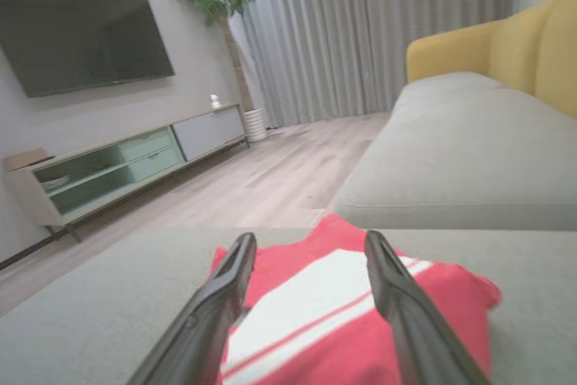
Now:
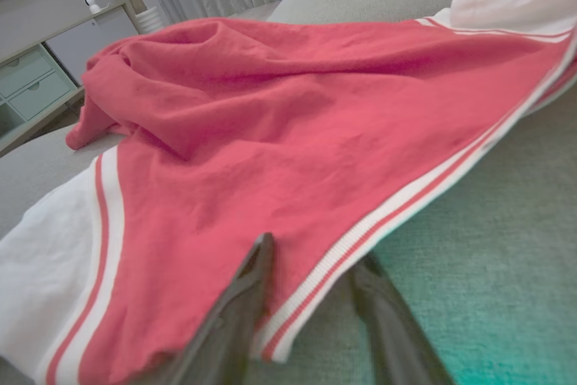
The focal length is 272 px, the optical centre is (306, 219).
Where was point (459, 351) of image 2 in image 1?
out of view
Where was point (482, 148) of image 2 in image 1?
out of view
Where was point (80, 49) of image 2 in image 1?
[196, 133]
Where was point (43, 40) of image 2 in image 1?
[171, 124]
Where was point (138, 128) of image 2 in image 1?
hidden
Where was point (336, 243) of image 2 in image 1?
out of view
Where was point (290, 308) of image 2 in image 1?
out of view
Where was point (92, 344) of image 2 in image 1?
out of view
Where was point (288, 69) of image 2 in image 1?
hidden
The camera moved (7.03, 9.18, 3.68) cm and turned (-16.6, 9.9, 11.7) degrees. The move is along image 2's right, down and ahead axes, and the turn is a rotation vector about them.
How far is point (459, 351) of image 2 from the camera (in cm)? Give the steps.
Match in image 1: out of view, so can't triangulate
Estimated depth ≈ 7.5 cm
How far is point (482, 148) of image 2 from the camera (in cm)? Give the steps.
Match in image 1: out of view, so can't triangulate
Estimated depth ≈ 10.0 cm
